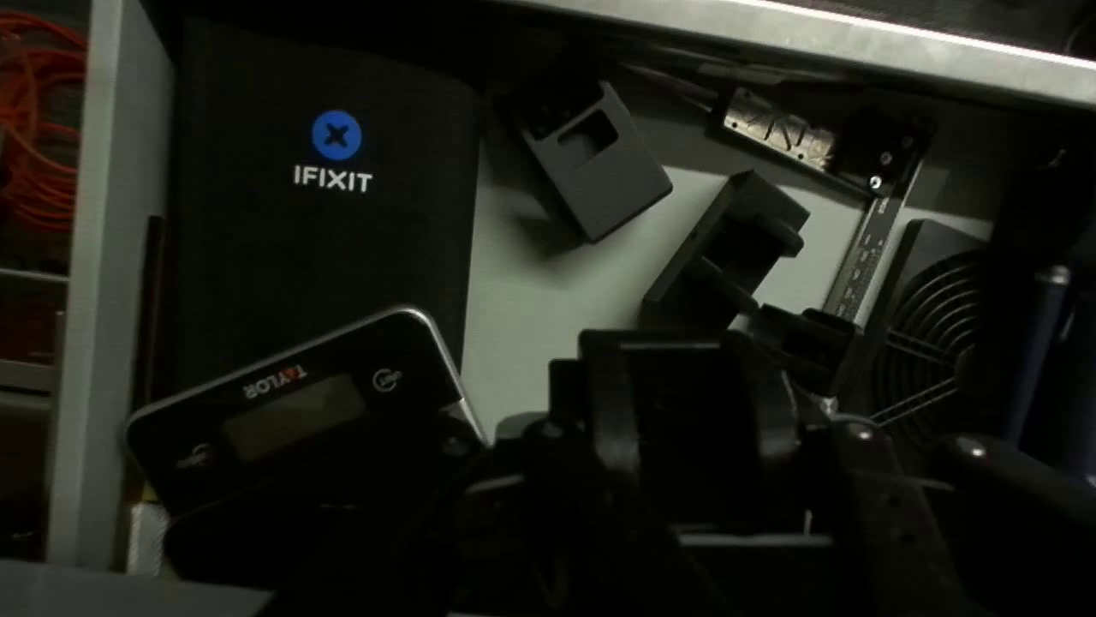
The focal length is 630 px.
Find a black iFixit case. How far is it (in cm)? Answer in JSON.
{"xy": [330, 258], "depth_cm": 28.9}
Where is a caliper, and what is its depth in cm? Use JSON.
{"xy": [865, 258], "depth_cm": 32.7}
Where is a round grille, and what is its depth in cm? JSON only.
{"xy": [933, 343], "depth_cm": 32.9}
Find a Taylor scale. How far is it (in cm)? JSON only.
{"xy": [295, 411], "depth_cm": 28.7}
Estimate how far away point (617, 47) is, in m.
0.285
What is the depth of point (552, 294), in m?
0.325
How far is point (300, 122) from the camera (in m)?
0.280
